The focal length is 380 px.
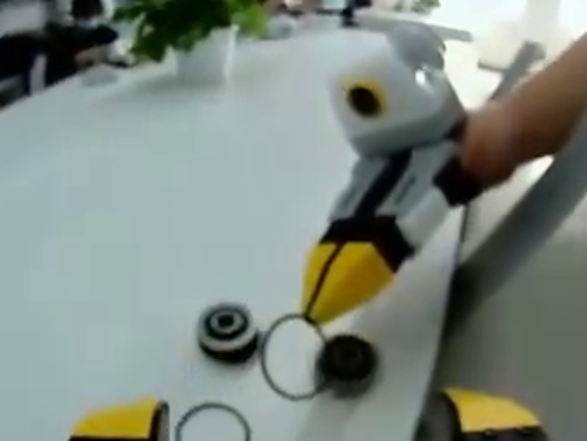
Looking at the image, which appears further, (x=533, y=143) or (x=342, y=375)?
(x=533, y=143)

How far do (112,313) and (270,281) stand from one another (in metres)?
0.131

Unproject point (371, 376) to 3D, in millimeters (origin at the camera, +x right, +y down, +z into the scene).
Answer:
(46, 93, 212)

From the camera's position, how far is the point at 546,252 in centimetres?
24.7

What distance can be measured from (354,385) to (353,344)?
29 millimetres

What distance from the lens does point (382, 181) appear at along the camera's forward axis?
24.3 centimetres

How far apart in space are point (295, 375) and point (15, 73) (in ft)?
7.366

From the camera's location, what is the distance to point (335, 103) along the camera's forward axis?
242 millimetres

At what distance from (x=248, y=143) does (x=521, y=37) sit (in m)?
4.702

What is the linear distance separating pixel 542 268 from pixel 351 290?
0.175m

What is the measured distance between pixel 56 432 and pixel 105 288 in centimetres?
13.8

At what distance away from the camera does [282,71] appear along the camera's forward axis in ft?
3.003

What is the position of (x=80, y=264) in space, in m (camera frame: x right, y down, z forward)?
(-0.202, 0.041, 0.322)

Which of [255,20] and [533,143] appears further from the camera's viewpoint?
[255,20]

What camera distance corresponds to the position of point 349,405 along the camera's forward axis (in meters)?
0.215

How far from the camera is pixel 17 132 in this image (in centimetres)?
66.8

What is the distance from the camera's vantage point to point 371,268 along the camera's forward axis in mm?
190

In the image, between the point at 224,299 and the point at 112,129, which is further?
the point at 112,129

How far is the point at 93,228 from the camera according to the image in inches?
14.54

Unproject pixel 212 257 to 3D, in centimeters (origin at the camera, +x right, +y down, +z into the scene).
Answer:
(-7.2, 3.2, 33.2)

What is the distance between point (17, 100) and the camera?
1657 millimetres

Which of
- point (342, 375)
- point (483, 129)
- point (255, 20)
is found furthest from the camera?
point (255, 20)

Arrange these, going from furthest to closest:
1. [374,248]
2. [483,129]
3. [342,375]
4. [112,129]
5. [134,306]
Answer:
[112,129] → [134,306] → [483,129] → [342,375] → [374,248]
